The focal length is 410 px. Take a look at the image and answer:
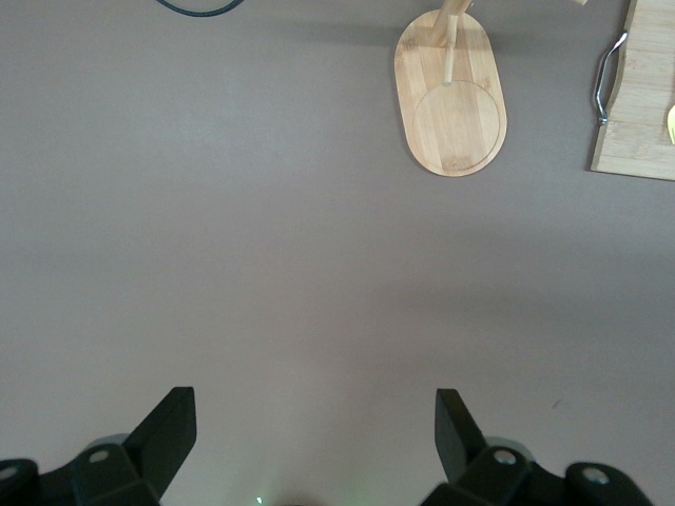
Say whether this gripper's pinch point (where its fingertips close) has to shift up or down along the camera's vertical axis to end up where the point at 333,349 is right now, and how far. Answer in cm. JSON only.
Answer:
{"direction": "down", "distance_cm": 8.2}

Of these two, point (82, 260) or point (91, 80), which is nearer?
point (91, 80)

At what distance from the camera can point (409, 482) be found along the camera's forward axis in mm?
682

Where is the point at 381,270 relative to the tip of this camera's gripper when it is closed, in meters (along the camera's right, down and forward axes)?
(0.071, -0.043, 0.448)

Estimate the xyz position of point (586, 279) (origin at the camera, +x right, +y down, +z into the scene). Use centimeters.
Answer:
(36.4, 3.3, 60.0)

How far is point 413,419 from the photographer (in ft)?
2.160

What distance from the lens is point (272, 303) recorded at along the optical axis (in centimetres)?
63.1

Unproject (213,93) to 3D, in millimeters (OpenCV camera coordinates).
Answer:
(-180, -232, 574)

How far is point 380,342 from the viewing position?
2.082ft

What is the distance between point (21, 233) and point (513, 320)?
768mm

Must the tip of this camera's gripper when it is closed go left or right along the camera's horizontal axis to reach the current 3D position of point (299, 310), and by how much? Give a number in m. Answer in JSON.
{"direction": "left", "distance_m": 0.054}

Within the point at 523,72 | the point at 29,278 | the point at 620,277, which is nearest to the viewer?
the point at 523,72

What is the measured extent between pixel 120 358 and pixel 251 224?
1.041ft

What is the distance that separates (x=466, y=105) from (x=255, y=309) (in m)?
0.424

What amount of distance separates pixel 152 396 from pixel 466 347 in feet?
1.696

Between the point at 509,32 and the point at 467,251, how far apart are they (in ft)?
0.987

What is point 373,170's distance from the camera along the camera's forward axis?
1.917ft

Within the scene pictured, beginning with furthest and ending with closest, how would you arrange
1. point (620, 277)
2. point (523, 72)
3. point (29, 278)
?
point (29, 278)
point (620, 277)
point (523, 72)

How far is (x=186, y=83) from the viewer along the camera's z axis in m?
0.573

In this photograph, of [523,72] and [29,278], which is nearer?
[523,72]

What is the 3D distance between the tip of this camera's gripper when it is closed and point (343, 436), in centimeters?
55.8

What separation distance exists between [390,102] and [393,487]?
24.22 inches

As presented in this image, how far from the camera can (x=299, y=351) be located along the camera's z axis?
645 mm

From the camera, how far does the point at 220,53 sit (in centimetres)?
56.4

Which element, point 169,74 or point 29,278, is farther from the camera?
point 29,278

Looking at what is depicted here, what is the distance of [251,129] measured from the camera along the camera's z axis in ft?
1.906

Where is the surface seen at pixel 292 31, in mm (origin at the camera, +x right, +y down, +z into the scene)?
(-66, -309, 553)
